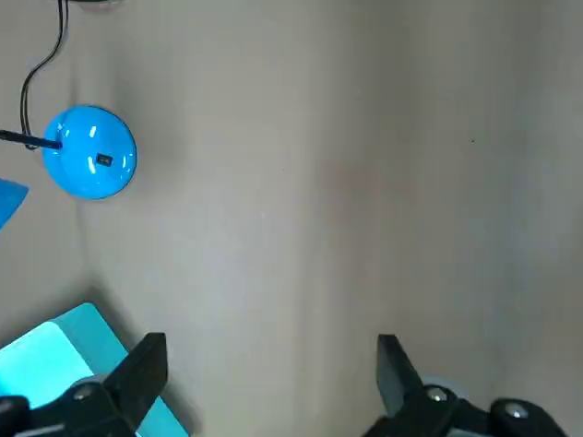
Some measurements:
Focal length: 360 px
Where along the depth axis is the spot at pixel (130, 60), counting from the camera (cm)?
54.0 centimetres

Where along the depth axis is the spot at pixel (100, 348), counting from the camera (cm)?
54.0 centimetres

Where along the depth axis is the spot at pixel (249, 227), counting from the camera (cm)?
57.8 centimetres

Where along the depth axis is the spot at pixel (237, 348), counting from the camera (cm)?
60.6 centimetres

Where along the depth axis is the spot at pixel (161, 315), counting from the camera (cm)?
59.7 centimetres

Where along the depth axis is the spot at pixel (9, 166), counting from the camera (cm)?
55.9 centimetres

